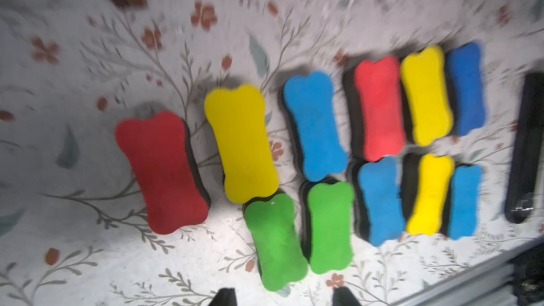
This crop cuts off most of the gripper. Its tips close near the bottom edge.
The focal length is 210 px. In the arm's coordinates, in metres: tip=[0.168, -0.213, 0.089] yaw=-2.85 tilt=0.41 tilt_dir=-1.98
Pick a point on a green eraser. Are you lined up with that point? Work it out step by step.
Green eraser: at (267, 216)
Spot straight below the gripper: (259, 242)
Gap right in the picture ~ 0.006 m
Gap up in the picture ~ 0.018 m
Picture right, in the arm's axes = (cos(yaw), sin(yaw)) = (cos(-2.85), sin(-2.85)) = (-0.958, -0.287)
Picture up, in the arm's axes = (-sin(yaw), cos(yaw)) = (0.287, -0.958)
Move = gap right * picture right + gap up * picture up = 0.006 * (-0.958, -0.287) + 0.018 * (0.287, -0.958) = (-0.001, -0.019) m
Goal = tip + move = (0.168, -0.213) + (-0.001, -0.019) = (0.167, -0.232) m
Length of the move = sqrt((-0.001)**2 + (-0.019)**2) = 0.019 m
Lined up (within 0.02 m)? 0.019 < 0.02, so yes
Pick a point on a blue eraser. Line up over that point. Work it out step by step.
Blue eraser: at (309, 92)
Spot straight below the gripper: (259, 242)
Gap right in the picture ~ 0.036 m
Gap up in the picture ~ 0.099 m
Picture right, in the arm's axes = (cos(yaw), sin(yaw)) = (cos(-2.85), sin(-2.85)) = (-0.958, -0.287)
Picture up, in the arm's axes = (-sin(yaw), cos(yaw)) = (0.287, -0.958)
Move = gap right * picture right + gap up * picture up = 0.036 * (-0.958, -0.287) + 0.099 * (0.287, -0.958) = (-0.006, -0.105) m
Goal = tip + move = (0.168, -0.213) + (-0.006, -0.105) = (0.162, -0.318) m
Length of the move = sqrt((-0.006)**2 + (-0.105)**2) = 0.105 m
Lined up before moving (within 0.02 m)? 0.105 >= 0.02, so no
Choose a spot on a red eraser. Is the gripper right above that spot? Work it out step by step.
Red eraser: at (152, 141)
Spot straight below the gripper: (259, 242)
Gap right in the picture ~ -0.062 m
Gap up in the picture ~ 0.068 m
Picture right, in the arm's axes = (cos(yaw), sin(yaw)) = (cos(-2.85), sin(-2.85)) = (-0.958, -0.287)
Picture up, in the arm's axes = (-sin(yaw), cos(yaw)) = (0.287, -0.958)
Move = gap right * picture right + gap up * picture up = -0.062 * (-0.958, -0.287) + 0.068 * (0.287, -0.958) = (0.079, -0.047) m
Goal = tip + move = (0.168, -0.213) + (0.079, -0.047) = (0.247, -0.260) m
Length of the move = sqrt(0.079**2 + (-0.047)**2) = 0.092 m
Lined up (within 0.02 m)? 0.092 >= 0.02, so no
